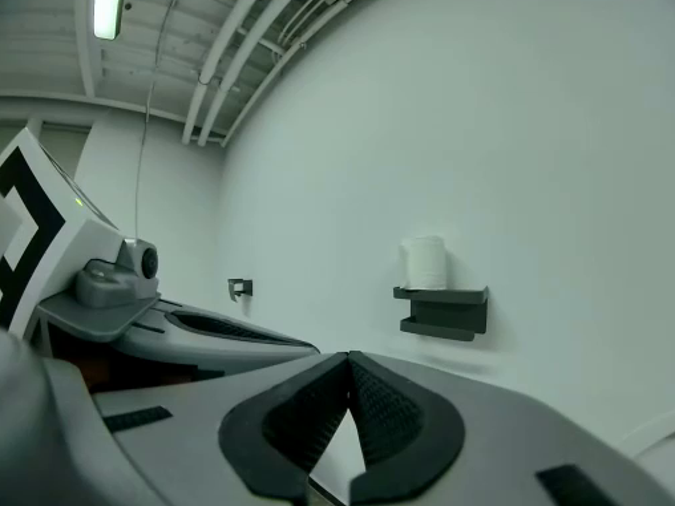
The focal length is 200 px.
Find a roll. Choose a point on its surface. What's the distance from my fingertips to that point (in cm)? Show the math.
Where the fingertips would meet: pixel (336, 347), depth ≈ 10.7 cm
Roll: pixel (425, 262), depth ≈ 36.7 cm
Ahead = object depth − fingertip depth = 36.7 − 10.7 = 26.0 cm
Right of the fingertips ≈ 15.4 cm
Down from the fingertips ≈ -3.7 cm
Total distance = √(ahead² + right² + down²) = √(26.0² + 15.4² + (-3.7)²) = 30.4 cm
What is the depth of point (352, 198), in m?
0.623
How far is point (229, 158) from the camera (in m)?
1.889
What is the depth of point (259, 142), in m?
1.267
